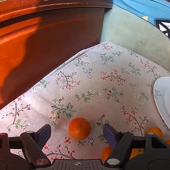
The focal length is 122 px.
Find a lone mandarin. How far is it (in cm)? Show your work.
Location: (79, 128)
Edge pixels: (68, 128), (91, 128)
Size in pixels = 91 - 68 = 23 px
Physical size ≈ 3.3 cm
Depth = focal length × physical size / size in pixels = 122 × 3.3 / 23 = 17.5 cm
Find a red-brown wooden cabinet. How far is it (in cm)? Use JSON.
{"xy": [29, 49], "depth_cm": 19.0}
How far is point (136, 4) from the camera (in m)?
0.253
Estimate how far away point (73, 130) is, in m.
0.161
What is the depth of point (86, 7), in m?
0.238
